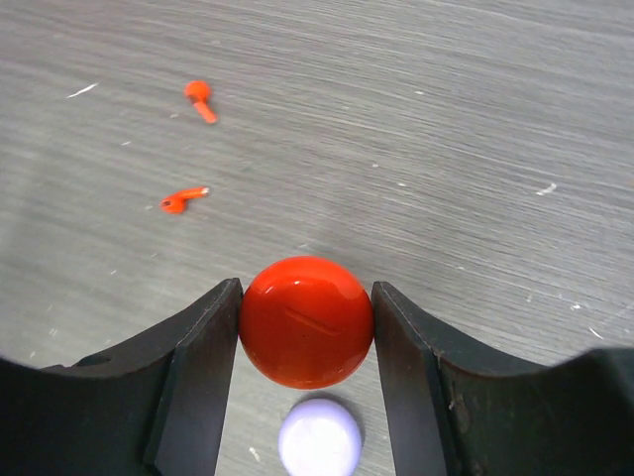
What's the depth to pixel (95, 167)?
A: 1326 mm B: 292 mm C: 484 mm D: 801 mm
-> B
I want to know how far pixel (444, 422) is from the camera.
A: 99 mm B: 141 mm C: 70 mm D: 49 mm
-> C
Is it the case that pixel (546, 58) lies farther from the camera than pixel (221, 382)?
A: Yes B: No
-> A
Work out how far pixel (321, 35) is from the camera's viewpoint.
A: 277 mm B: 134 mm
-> A
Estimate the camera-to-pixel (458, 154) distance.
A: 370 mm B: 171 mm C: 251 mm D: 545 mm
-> C
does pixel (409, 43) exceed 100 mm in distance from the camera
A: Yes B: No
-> A
